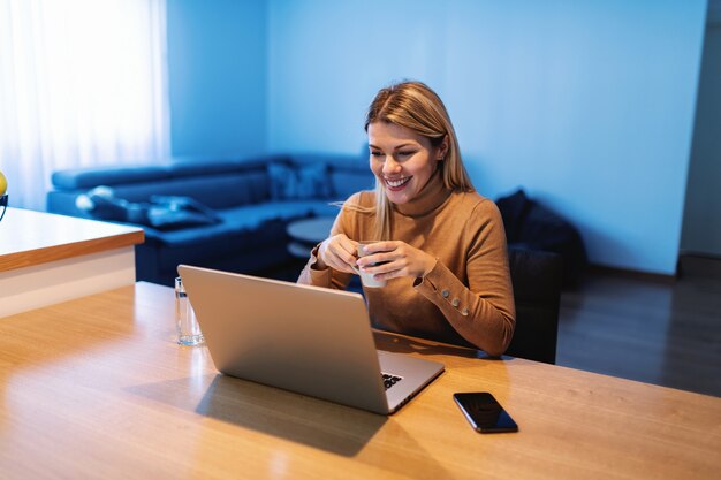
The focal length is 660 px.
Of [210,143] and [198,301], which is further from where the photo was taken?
[210,143]

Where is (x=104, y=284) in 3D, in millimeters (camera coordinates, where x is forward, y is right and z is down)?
(1669, -643, 113)

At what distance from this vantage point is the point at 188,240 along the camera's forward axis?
395 cm

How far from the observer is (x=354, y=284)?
423cm

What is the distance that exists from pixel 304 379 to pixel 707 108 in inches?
212

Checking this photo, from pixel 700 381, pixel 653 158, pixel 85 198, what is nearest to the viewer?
pixel 700 381

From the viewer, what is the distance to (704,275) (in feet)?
16.4

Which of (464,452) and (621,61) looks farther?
(621,61)

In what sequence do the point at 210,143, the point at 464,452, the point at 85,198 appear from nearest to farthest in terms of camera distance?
1. the point at 464,452
2. the point at 85,198
3. the point at 210,143

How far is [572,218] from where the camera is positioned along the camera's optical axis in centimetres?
509

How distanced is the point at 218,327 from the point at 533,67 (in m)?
4.50

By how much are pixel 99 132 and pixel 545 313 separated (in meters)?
4.03

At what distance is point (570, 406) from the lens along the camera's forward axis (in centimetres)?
108

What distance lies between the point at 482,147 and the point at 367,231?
3937 millimetres

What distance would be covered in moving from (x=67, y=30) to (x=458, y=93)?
2.93 meters

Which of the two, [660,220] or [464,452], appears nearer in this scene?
[464,452]

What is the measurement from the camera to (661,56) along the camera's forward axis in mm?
4617

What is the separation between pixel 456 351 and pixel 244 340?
0.46 m

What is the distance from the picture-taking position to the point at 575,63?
492 centimetres

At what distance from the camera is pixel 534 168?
5180mm

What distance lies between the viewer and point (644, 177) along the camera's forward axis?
4793 mm

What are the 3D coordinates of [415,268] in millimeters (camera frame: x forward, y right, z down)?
(1217, 100, 53)

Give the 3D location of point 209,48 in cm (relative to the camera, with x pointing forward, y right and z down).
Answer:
(573, -131, -165)
